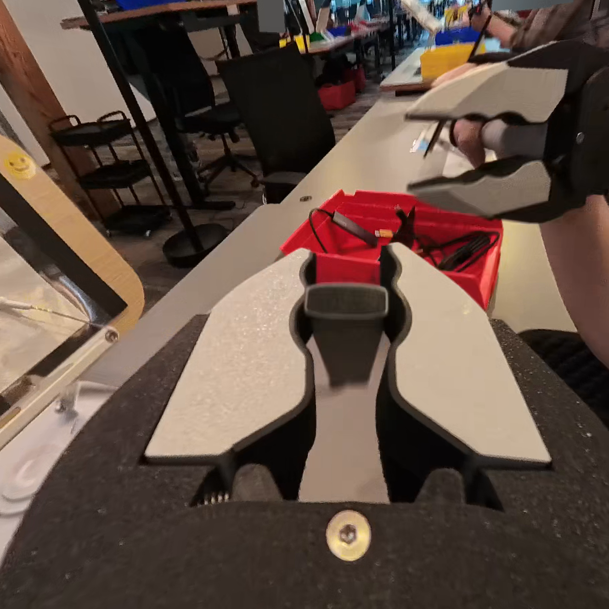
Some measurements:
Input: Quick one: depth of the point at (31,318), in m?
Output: The camera is 0.37 m from the point at (31,318).
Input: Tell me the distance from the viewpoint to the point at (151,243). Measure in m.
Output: Somewhere near 2.53 m.
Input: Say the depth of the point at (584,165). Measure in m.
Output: The point at (584,165) sits about 0.19 m away.
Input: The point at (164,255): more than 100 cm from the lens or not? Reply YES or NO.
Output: YES
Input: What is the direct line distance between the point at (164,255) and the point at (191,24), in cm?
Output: About 134 cm.
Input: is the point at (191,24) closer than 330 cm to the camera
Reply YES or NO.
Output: YES
